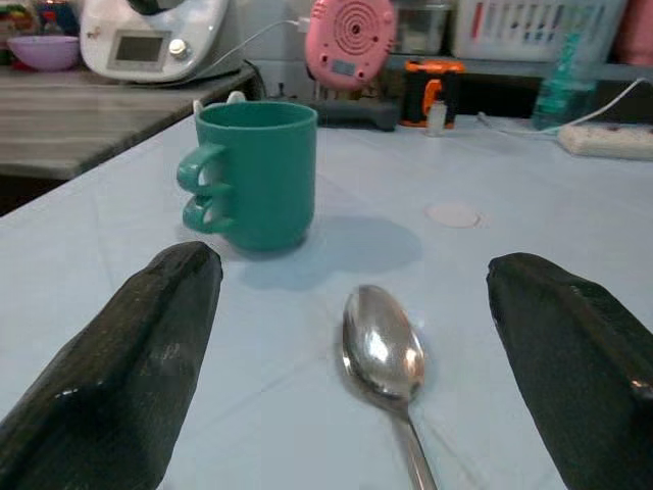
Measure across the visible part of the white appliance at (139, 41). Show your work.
Real size ~ 30.9 cm
Edge pixels: (81, 41), (238, 41)
Apparent size = 238 - 81 = 157 px
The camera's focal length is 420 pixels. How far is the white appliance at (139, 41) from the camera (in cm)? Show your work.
Depth = focal length * real size / apparent size = 420 * 30.9 / 157 = 82.7 cm
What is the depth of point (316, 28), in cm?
59.0
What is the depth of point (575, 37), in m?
0.55
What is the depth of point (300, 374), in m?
0.20
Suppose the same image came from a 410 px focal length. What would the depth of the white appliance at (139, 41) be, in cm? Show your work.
Depth = focal length * real size / apparent size = 410 * 30.9 / 157 = 80.7 cm
